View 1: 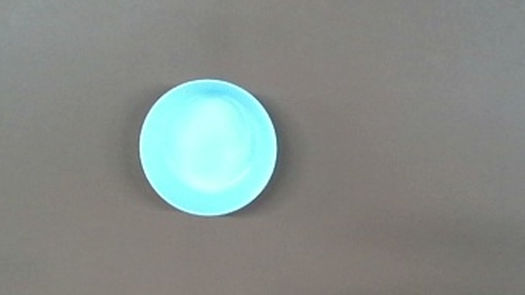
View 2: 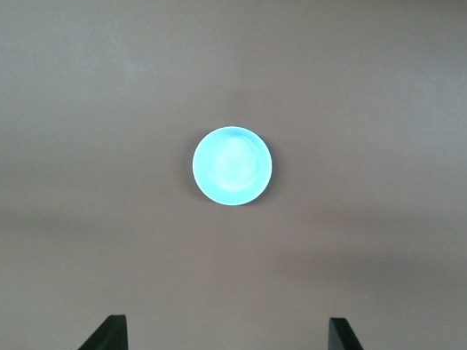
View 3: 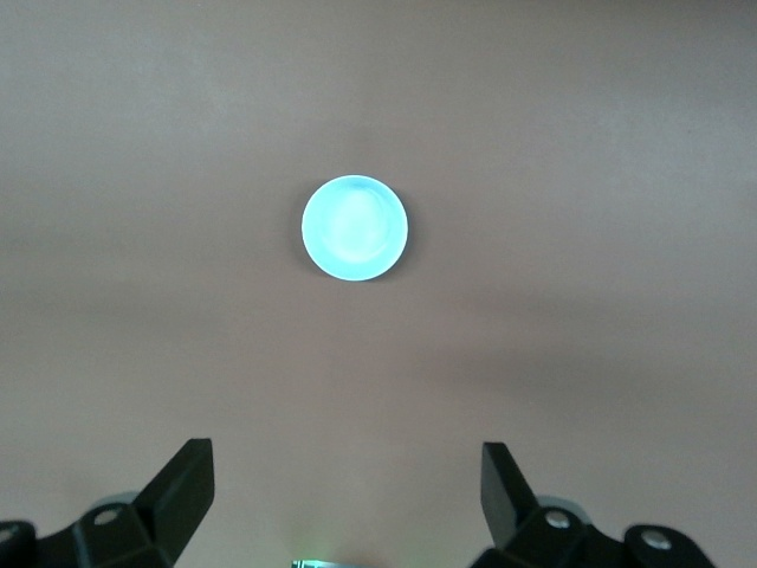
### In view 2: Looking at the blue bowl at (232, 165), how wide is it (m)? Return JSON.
{"estimate_m": 0.124}

